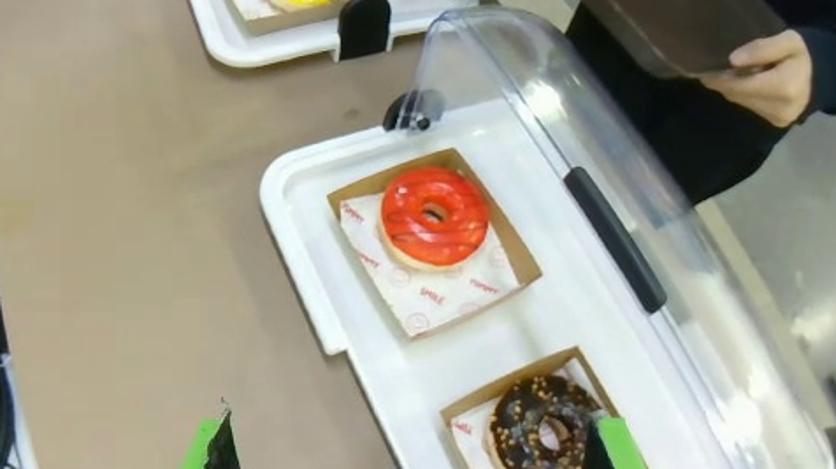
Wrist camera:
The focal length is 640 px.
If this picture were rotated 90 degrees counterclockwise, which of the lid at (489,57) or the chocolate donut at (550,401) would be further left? the lid
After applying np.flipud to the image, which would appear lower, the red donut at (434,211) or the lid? the lid
